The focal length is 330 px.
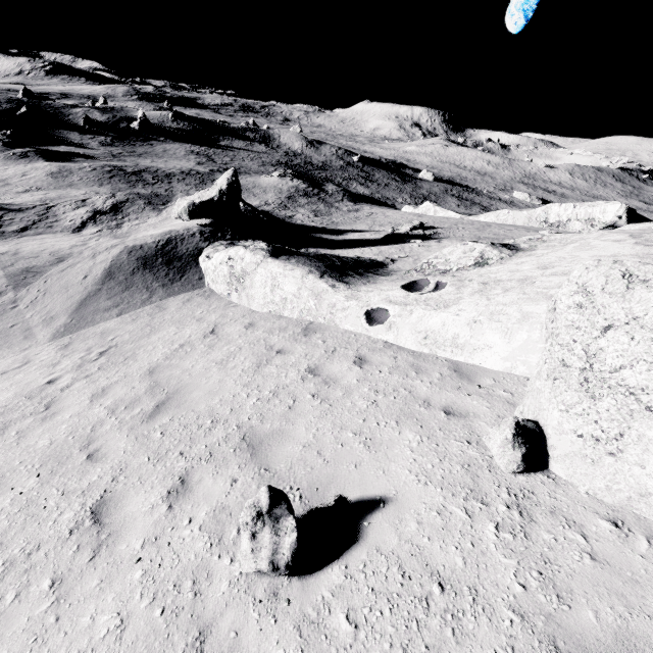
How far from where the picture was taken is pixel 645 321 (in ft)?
10.4

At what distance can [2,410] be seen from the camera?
7.45m

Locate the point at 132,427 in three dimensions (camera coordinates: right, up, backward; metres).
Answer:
(-3.66, -1.89, -6.14)

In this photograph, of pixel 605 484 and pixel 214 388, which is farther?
pixel 214 388

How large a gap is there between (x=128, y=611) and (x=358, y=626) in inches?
92.1

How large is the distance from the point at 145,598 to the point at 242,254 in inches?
398

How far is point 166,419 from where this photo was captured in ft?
20.3

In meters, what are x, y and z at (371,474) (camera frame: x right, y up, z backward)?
(0.60, -1.97, -4.32)

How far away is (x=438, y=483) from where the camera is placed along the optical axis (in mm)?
4039

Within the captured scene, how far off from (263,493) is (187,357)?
19.4 feet

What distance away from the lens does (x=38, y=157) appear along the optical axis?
45562 millimetres

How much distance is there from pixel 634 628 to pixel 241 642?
3.20 meters

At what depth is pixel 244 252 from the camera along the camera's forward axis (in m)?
11.8

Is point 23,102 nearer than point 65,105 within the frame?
Yes

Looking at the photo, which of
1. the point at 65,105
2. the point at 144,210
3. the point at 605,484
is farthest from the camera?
the point at 65,105

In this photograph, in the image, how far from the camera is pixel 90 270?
13867mm

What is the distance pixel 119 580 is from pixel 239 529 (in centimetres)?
133

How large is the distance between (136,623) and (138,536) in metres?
1.04

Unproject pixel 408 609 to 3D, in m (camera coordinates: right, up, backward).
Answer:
(0.73, -2.51, -2.90)

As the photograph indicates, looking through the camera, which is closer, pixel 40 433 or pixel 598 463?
pixel 598 463

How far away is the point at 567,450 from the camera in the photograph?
3.74 meters

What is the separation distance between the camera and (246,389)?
677 centimetres

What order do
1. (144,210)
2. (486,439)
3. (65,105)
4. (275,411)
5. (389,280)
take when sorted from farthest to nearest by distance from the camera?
(65,105) > (144,210) > (389,280) > (275,411) > (486,439)
